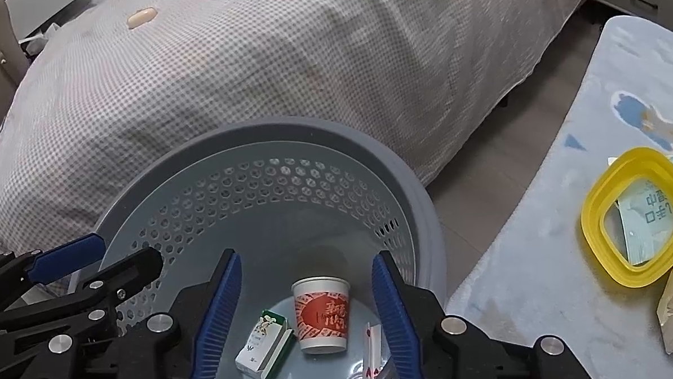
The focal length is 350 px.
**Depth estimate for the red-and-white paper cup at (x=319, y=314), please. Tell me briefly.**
14.4 in from the camera.

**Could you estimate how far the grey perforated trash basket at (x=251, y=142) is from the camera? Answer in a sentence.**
The grey perforated trash basket at (x=251, y=142) sits about 11.6 in away.

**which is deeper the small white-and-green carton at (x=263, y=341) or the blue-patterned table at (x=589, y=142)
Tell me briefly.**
Farther: the small white-and-green carton

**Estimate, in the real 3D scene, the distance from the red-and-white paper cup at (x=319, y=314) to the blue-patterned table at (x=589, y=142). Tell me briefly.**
Close to 12.5 in.

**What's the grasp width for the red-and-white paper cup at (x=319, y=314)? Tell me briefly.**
Probably around 2.4 in.

